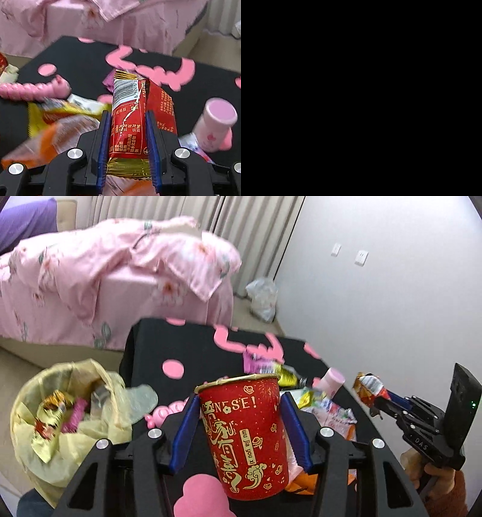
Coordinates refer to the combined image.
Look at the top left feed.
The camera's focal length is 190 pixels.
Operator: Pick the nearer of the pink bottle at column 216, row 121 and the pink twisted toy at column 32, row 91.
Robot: pink bottle
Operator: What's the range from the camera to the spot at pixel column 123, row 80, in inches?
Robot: 5.6
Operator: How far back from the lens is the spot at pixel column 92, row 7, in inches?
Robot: 21.8
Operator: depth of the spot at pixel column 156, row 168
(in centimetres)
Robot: 7.6
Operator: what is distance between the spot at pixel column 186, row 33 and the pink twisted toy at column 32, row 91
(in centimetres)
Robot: 96.3
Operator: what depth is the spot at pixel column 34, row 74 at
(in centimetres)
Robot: 38.4
